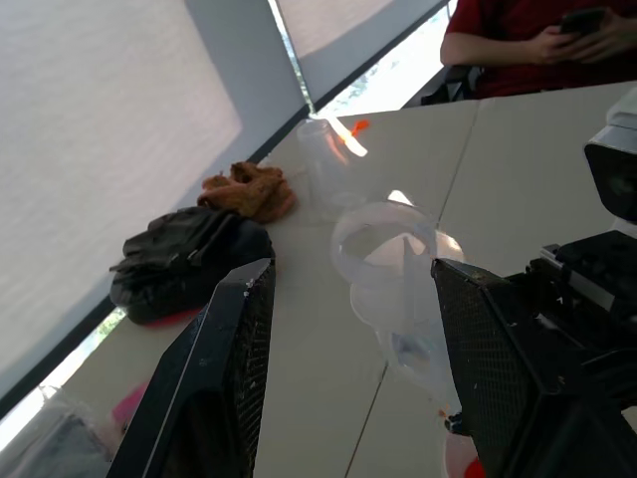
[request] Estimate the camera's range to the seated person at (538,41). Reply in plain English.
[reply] Roughly 98.7 cm from the viewpoint.
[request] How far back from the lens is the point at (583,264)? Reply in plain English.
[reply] Roughly 14.6 cm from the viewpoint.
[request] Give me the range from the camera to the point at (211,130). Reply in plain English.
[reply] Depth: 92.3 cm.
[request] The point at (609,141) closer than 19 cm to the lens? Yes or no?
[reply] yes
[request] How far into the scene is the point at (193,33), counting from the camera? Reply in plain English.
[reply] Roughly 85.6 cm.
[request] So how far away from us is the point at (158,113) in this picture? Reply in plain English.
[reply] The depth is 81.0 cm.
